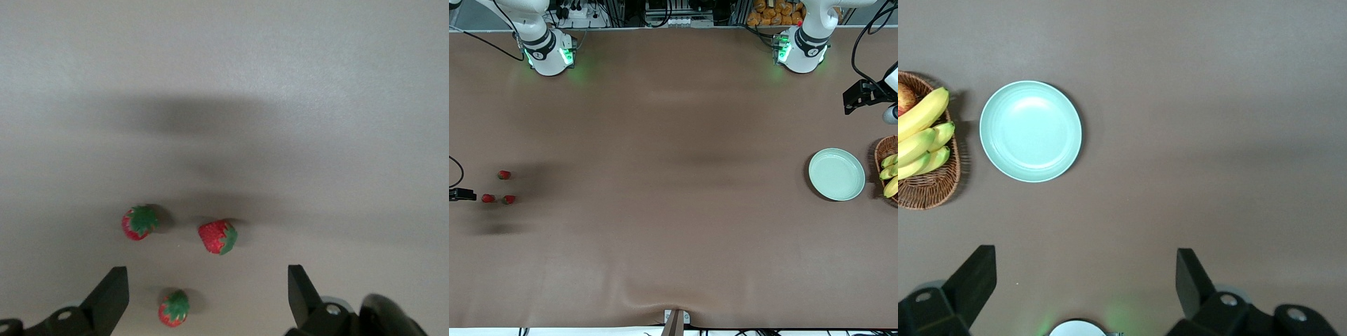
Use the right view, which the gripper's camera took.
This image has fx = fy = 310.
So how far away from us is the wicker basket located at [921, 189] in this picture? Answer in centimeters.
about 64.2 centimeters
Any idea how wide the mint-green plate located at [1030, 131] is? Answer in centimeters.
about 20.0 centimeters
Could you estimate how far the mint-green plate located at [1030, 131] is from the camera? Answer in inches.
about 24.0 inches
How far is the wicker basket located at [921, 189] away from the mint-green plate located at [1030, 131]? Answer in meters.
about 0.270 meters
